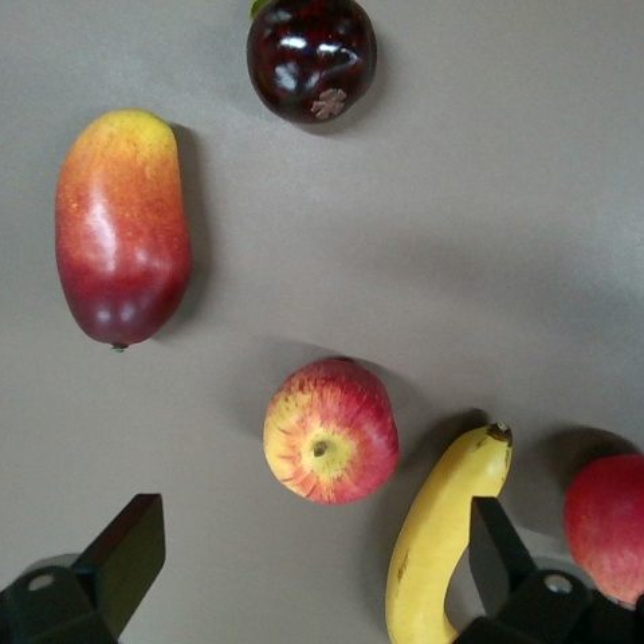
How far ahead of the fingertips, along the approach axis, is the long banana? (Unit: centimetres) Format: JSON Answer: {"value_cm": 12.5}
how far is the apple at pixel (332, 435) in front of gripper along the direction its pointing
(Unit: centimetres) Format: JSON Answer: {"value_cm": 9.7}
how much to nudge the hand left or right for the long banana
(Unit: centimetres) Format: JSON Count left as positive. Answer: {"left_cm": -7.9}
